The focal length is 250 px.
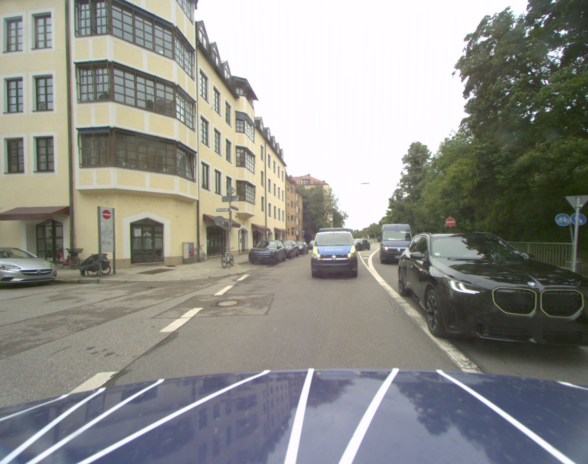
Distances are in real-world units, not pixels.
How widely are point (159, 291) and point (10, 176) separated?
12644 mm

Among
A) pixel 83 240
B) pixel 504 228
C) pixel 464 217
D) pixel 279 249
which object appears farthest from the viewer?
pixel 464 217

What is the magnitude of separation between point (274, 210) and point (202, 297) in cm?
2980

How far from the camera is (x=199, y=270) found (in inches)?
548

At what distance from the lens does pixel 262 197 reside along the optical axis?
31.4 meters

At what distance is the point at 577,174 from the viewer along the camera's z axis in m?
11.9

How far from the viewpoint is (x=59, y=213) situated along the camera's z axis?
13.4m

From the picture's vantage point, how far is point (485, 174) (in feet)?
45.4

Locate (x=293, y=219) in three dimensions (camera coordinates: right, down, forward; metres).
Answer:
(0.17, -2.60, 54.17)

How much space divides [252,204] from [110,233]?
14679mm

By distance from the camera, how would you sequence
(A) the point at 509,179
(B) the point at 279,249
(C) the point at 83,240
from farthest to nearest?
(B) the point at 279,249 > (C) the point at 83,240 > (A) the point at 509,179

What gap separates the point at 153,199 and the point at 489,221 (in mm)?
23670

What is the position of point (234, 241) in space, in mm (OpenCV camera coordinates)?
(-5172, 867, 22928)

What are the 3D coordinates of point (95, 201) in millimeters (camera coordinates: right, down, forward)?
(-9963, -1499, 13560)

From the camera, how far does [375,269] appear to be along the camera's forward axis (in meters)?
13.4

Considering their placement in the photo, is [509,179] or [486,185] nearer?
[509,179]

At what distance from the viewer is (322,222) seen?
197 ft

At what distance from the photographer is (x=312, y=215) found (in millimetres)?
62901

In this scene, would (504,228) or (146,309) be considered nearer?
(146,309)

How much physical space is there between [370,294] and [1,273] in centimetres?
1194

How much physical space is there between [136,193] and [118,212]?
1.32 meters

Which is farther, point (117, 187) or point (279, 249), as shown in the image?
point (279, 249)

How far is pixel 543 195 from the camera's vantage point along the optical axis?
15.1 m
